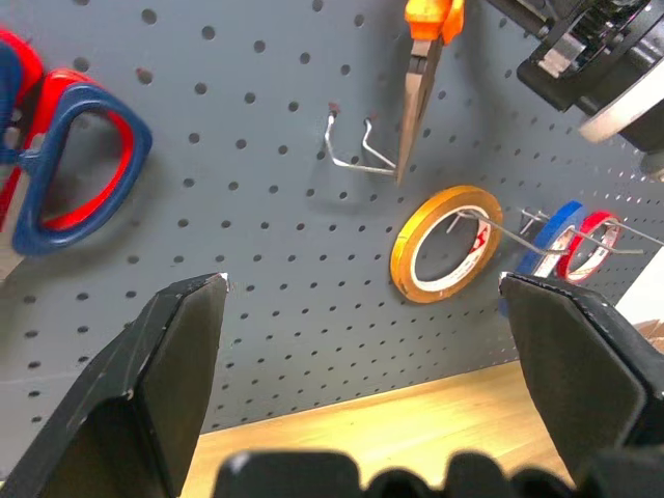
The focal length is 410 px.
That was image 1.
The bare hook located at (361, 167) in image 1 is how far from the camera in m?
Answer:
around 0.245 m
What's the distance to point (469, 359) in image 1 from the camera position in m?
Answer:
around 0.471 m
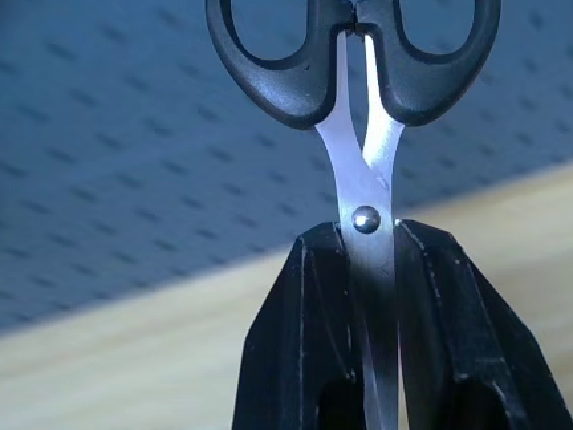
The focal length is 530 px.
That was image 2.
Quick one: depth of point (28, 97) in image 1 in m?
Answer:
around 0.156 m
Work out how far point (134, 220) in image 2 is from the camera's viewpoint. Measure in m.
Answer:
around 0.286 m
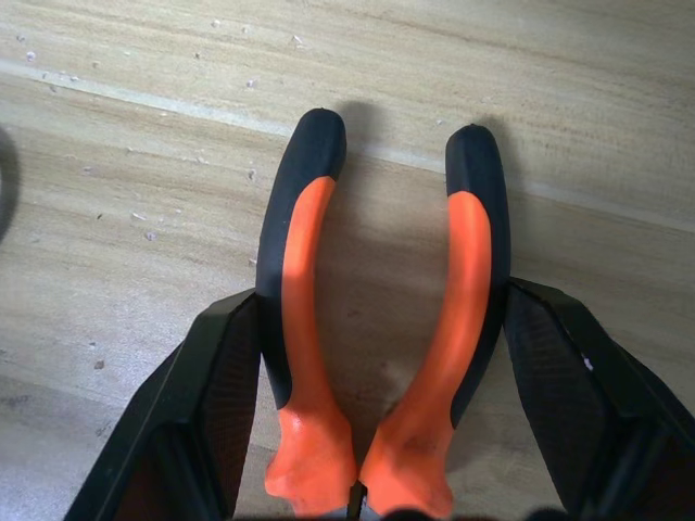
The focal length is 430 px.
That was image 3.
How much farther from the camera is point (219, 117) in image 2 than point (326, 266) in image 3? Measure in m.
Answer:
0.141 m
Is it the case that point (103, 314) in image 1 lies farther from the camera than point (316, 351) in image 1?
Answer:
no
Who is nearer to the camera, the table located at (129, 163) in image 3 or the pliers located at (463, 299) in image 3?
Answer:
the pliers
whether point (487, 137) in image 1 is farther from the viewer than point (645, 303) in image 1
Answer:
no
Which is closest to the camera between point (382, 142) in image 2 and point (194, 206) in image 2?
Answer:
point (382, 142) in image 2
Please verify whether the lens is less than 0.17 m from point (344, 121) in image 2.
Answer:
yes
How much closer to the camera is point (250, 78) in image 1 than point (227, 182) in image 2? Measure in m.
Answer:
0.079 m
